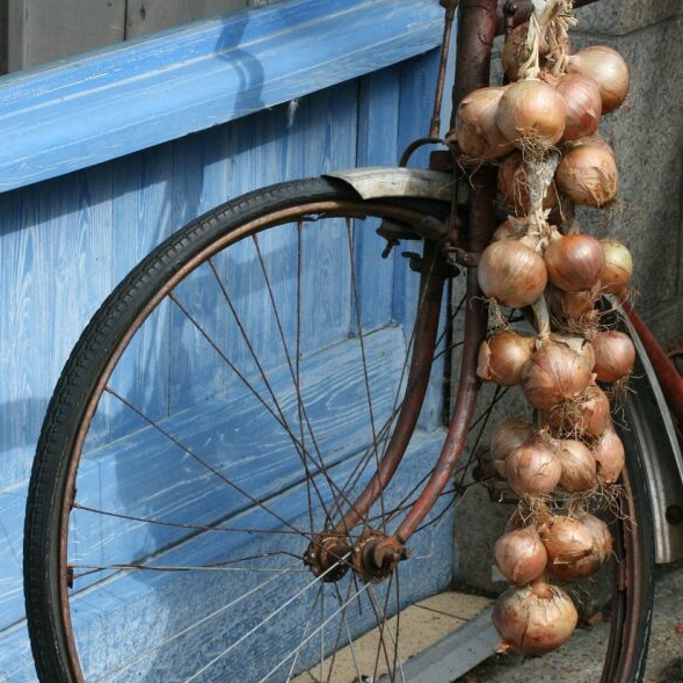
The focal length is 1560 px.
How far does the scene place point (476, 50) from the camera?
2.49 m

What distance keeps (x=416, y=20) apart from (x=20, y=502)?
4.48 feet

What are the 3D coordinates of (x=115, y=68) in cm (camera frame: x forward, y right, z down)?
(274, -40, -48)

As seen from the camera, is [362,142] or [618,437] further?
[362,142]

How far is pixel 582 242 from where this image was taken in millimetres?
2344

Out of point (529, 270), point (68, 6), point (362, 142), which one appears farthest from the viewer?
point (362, 142)

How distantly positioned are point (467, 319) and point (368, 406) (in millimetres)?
989

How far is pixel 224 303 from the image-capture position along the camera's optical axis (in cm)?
313

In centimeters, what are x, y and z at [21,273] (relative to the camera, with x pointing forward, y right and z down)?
(266, -55, -12)

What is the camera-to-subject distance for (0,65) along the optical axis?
8.68 feet

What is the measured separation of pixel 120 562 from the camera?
293cm

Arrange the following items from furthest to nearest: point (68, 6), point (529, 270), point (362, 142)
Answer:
point (362, 142) > point (68, 6) > point (529, 270)

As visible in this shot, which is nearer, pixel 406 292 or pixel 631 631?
pixel 631 631

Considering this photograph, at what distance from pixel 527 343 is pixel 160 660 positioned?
1.03m

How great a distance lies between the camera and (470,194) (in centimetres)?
253

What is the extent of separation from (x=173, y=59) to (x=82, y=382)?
87cm

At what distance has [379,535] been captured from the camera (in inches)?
96.1

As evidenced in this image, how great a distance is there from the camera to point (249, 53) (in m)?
2.96

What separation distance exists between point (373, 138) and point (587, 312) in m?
1.11

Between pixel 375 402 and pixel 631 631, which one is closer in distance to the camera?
pixel 631 631

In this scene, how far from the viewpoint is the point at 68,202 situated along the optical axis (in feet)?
8.92

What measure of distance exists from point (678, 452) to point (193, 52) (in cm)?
119

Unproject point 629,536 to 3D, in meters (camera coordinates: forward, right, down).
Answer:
(2.80, 0.52, 0.35)
